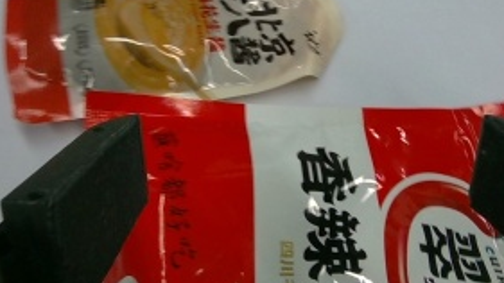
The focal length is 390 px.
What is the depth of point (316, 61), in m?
0.194
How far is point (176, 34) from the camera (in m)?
0.182
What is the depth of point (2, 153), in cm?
15.9
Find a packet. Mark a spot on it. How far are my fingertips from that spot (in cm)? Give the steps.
Where the fingertips would meet: pixel (306, 130), depth ≈ 11.2 cm
Packet: pixel (208, 27), depth ≈ 18.9 cm
Forward = object depth − fingertip depth = 18.9 − 11.2 = 7.7 cm
Right of the fingertips ≈ -4.1 cm
Down from the fingertips ≈ -4.5 cm
Distance = √(forward² + right² + down²) = √(7.7² + (-4.1)² + (-4.5)²) = 9.8 cm
